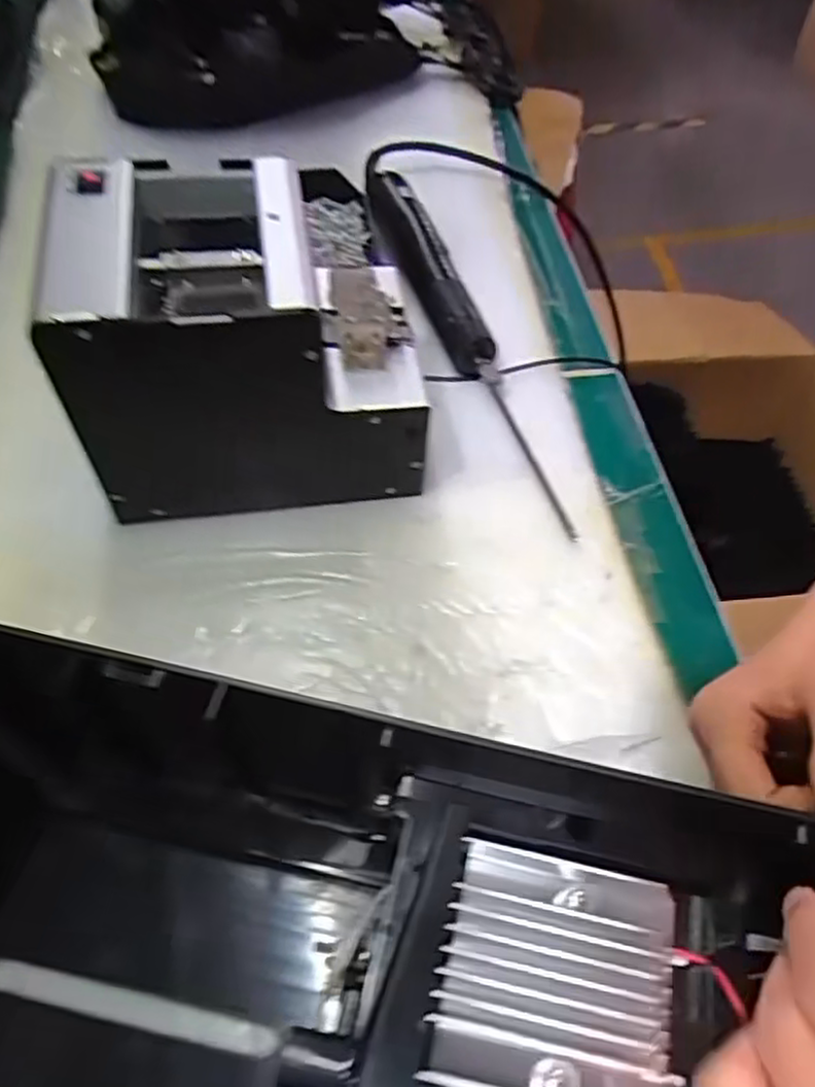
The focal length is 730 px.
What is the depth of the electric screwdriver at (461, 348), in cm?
50.5
